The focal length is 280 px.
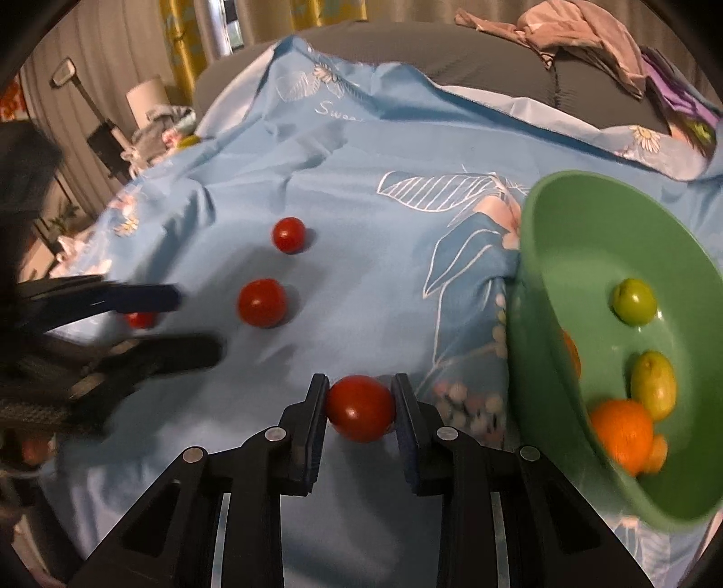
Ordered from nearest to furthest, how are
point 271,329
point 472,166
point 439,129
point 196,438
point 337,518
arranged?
point 337,518
point 196,438
point 271,329
point 472,166
point 439,129

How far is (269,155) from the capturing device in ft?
0.90

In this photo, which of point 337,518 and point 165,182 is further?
point 165,182

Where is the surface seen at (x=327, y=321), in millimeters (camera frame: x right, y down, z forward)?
(-20, 7, 169)

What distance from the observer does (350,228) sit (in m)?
0.21

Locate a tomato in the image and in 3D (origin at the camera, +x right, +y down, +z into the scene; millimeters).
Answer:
(359, 408), at (0, 37, 100)

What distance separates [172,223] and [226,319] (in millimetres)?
132

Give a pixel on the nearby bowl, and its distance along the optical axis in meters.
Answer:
(564, 253), 0.153 meters

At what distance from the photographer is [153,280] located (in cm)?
20.3

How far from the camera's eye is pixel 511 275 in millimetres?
133

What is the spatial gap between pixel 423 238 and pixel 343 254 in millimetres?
60

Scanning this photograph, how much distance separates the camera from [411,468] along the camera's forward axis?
0.232ft

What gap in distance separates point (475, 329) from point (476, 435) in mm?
53

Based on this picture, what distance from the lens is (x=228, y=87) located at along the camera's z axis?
0.38 meters

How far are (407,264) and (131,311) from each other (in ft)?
0.61

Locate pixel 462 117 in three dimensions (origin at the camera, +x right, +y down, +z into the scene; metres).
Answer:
(0.166, -0.315, 0.354)

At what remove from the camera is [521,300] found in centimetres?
10.0

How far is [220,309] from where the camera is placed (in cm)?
18.6

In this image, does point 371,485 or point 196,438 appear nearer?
point 371,485
